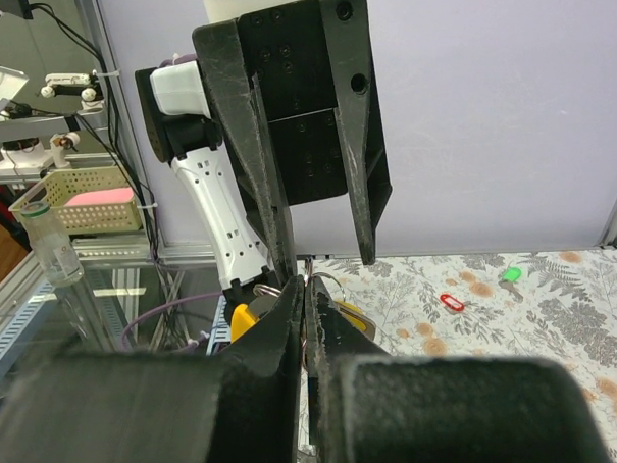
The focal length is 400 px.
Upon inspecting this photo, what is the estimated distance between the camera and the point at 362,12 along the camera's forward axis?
0.577ft

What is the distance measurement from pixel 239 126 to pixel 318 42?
57 mm

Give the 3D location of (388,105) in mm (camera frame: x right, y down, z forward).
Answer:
(148, -234, 742)

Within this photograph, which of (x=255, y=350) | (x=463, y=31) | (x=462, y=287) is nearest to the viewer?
(x=255, y=350)

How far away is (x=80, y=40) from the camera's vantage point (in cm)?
67.6

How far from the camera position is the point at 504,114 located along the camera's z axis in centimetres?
75.2

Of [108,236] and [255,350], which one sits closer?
[255,350]

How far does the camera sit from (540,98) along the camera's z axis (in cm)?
73.4

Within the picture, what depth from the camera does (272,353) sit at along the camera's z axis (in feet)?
0.25

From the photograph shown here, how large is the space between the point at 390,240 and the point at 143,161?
21.65 inches

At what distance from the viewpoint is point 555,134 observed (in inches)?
30.40

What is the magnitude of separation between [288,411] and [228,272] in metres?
0.49

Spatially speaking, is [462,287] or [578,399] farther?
[462,287]

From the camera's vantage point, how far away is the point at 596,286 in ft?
2.43

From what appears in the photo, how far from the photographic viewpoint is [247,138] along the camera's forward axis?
177 mm

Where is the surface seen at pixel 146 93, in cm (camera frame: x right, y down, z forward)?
(-20.3, -17.3, 49.9)

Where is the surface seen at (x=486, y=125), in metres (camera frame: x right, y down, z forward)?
(0.342, -0.203, 0.763)

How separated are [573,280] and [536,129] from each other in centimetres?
30.1

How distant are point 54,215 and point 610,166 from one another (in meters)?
1.10

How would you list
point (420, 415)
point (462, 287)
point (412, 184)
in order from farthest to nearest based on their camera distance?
point (412, 184), point (462, 287), point (420, 415)

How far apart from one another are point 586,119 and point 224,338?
783 mm

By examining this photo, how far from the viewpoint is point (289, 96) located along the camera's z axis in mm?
201
